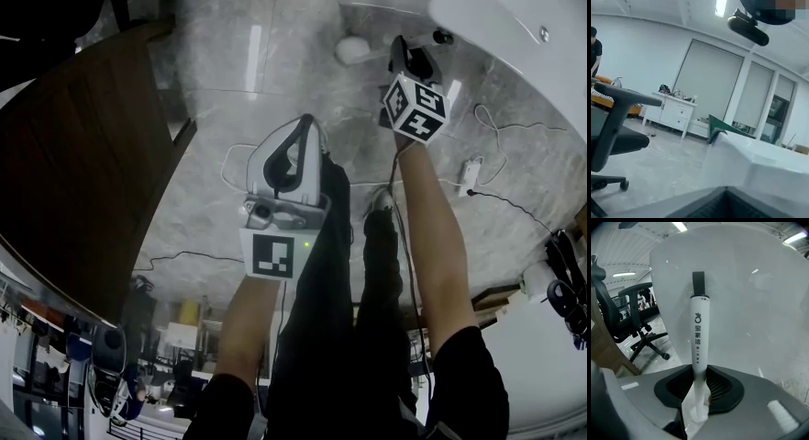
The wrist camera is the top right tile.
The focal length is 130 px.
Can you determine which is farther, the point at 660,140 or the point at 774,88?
the point at 774,88

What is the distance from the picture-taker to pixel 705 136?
310.9cm

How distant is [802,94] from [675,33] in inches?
158.04

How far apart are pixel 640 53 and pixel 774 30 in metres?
3.266

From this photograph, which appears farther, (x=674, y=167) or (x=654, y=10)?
(x=654, y=10)

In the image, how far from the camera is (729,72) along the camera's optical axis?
3333mm

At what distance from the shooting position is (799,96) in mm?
3112

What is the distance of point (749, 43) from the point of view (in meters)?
3.012

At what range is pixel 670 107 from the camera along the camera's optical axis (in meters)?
2.666

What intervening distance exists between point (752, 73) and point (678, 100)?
2144 millimetres

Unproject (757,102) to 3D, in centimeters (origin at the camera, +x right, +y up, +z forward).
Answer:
(153.8, 19.7, 327.9)

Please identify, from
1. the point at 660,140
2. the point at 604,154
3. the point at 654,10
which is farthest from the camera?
the point at 654,10

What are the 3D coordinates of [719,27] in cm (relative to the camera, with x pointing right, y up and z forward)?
(42.0, 204.5, 293.5)

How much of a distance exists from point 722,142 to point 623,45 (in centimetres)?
404.2

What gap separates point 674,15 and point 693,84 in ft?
6.174

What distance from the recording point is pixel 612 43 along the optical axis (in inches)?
129.06

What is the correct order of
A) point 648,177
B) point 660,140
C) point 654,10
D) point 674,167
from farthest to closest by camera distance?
point 654,10 > point 660,140 > point 674,167 > point 648,177

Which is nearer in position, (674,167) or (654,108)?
(674,167)

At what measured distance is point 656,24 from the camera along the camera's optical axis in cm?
330.5

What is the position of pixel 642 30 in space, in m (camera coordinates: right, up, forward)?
(-1.627, 2.190, 3.297)

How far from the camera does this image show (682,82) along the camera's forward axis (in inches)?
130.62

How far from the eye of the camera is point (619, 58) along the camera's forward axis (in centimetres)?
326.5

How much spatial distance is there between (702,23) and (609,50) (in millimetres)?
2672
